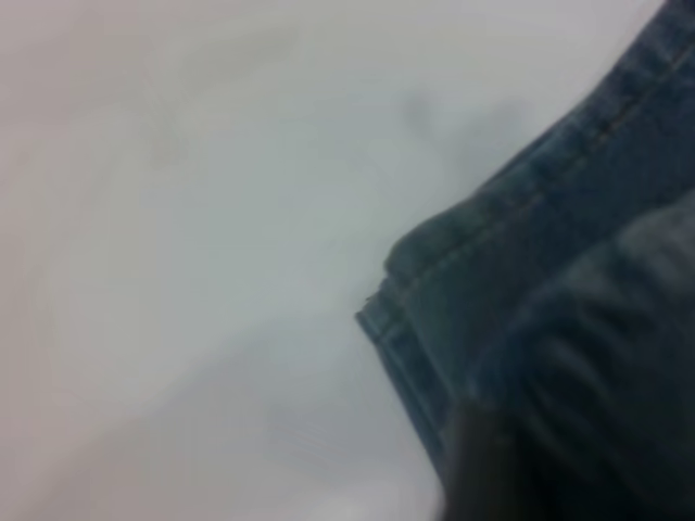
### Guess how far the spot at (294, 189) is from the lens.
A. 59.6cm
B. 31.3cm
B. 31.3cm

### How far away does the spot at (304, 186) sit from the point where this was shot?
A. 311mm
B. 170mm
A. 311mm

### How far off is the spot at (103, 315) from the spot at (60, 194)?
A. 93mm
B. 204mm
A. 93mm

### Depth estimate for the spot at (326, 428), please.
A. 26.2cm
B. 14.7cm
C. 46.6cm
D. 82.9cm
A. 26.2cm

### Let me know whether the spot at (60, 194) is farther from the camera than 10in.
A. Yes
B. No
A. Yes

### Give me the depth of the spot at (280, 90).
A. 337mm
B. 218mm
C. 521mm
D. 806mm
A. 337mm

